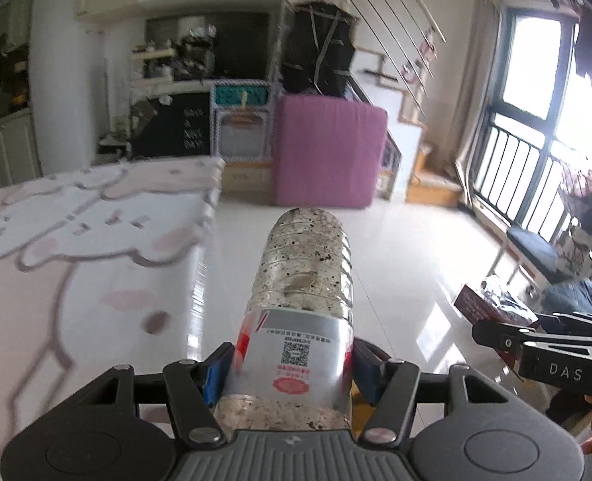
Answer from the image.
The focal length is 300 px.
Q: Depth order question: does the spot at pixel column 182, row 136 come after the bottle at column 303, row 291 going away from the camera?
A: yes
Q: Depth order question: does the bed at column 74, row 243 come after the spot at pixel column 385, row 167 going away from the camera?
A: no
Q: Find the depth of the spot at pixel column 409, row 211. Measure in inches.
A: approx. 89.7 inches
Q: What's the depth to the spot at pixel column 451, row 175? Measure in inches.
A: approx. 100.2 inches
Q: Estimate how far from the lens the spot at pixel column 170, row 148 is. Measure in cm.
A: approx. 193.4 centimeters
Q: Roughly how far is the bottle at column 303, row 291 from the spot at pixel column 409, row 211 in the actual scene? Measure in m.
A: approx. 2.346 meters
